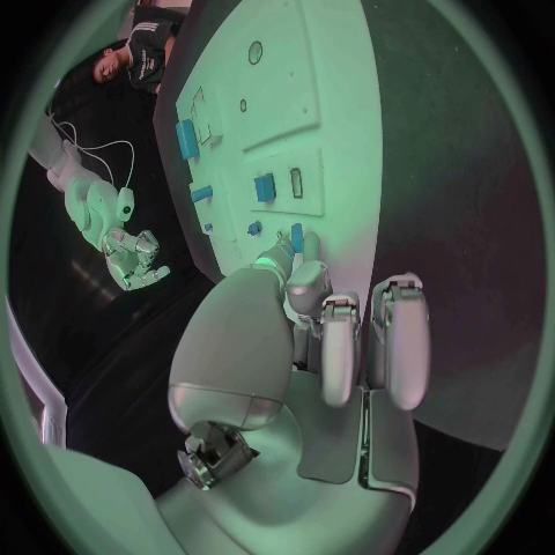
Say the depth of the surface at column 202, row 152. Round it. Say it as you would aloud.
Answer:
twenty-four centimetres
Is it the case that the surface at column 279, row 155 lies farther from the camera than the surface at column 287, row 217?
Answer:
nope
Is the surface at column 211, row 170 less than 18 centimetres out from the lens?
Answer:
nope
